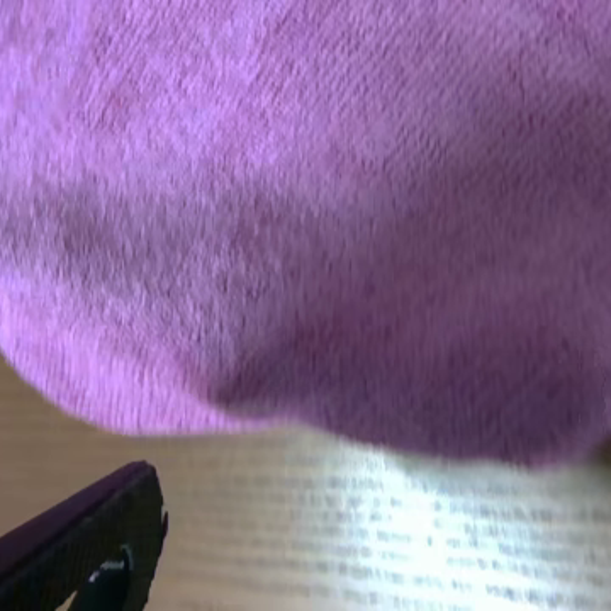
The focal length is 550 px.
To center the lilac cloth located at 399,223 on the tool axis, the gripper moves 2 mm to the right and 40 mm up.
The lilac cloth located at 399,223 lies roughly 53 mm from the fingertips.
